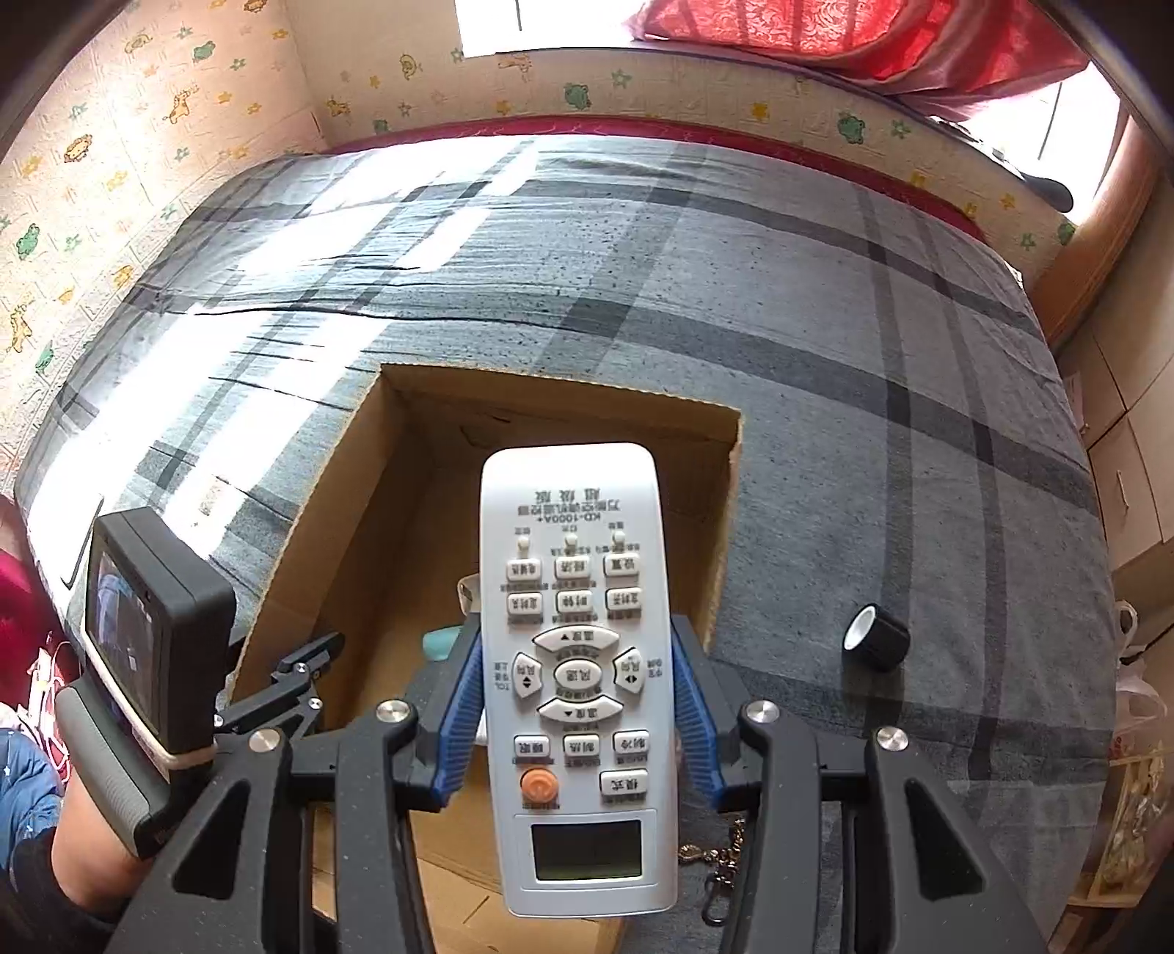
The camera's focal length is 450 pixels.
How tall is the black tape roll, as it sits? 3.2 centimeters
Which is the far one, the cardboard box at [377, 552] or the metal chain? the cardboard box
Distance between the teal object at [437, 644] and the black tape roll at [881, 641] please 27.8 centimeters
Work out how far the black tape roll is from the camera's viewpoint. 22.9 centimeters
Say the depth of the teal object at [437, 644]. 25.9 centimeters
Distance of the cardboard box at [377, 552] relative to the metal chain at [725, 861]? 30.1 centimeters
